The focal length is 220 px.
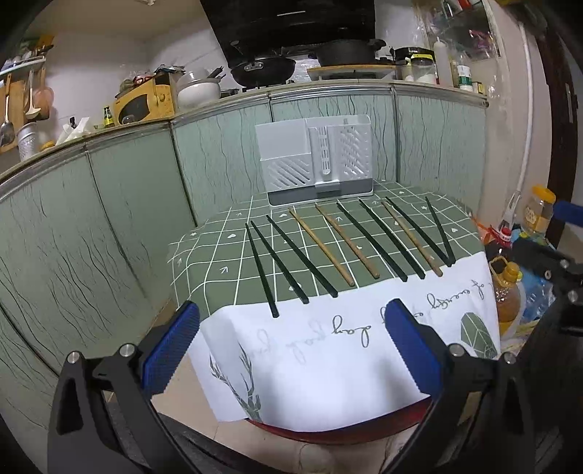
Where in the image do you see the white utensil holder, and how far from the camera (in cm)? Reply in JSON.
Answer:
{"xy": [315, 160], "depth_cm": 44.0}

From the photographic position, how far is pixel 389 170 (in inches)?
29.84

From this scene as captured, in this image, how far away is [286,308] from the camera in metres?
0.235

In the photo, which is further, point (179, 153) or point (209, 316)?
point (179, 153)

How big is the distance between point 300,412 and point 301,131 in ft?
1.494

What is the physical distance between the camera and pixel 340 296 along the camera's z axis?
241mm

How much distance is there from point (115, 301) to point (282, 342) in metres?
0.638

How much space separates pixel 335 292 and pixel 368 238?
123 mm

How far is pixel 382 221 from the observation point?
373 mm

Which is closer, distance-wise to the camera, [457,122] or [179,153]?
[457,122]

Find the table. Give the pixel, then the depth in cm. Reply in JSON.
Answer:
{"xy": [204, 263], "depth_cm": 32.9}

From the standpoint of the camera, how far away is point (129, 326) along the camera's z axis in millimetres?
566

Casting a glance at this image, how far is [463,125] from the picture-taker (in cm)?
58.9

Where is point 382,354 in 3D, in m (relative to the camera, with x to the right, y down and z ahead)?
(0.079, 0.099, 0.166)

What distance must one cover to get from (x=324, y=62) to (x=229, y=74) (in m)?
0.644

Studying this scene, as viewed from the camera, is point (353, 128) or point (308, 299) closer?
point (308, 299)

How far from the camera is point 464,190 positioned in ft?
2.367

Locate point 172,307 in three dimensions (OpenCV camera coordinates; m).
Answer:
(-0.492, 0.272, 0.807)

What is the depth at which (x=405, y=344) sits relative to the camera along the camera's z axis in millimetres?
83
